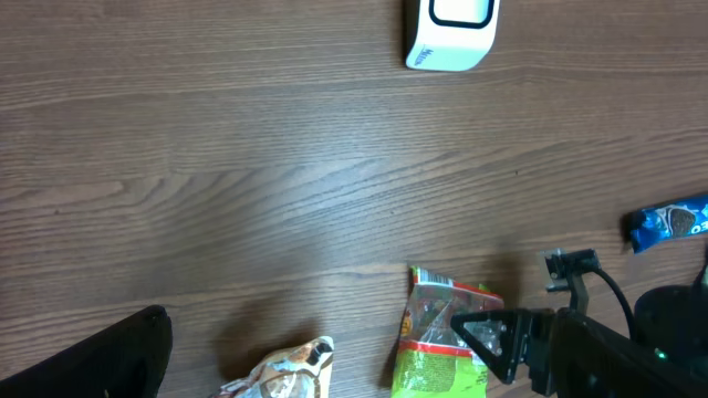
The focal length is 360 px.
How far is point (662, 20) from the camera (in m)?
0.51
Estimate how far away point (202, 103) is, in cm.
38.8
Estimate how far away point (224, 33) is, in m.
0.40
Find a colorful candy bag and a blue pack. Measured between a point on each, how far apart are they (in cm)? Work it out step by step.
Colorful candy bag: pixel (440, 370), depth ≈ 38.8 cm
Blue pack: pixel (677, 220), depth ≈ 46.7 cm
Difference in the image plane ≈ 36.7 cm
Depth difference = 46.7 − 38.8 = 7.9 cm
Distance = √(difference in the image plane² + depth difference²) = √(36.7² + 7.9²) = 37.5 cm
